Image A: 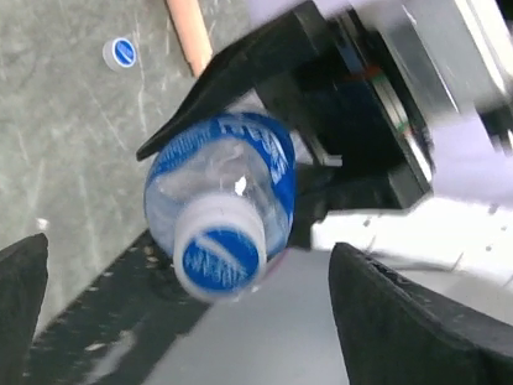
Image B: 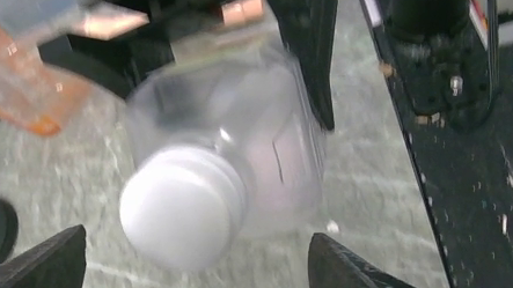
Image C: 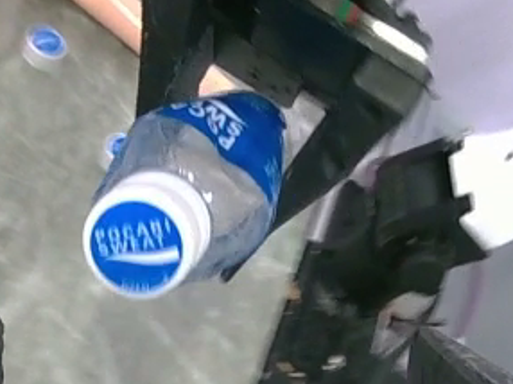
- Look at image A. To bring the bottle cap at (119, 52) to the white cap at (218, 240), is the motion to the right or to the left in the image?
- right
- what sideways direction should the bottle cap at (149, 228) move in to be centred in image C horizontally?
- right
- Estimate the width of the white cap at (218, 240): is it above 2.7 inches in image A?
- no
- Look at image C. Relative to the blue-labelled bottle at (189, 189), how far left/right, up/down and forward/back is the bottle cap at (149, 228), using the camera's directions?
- left: 0.4 inches; down: 0.4 inches; back: 0.5 inches
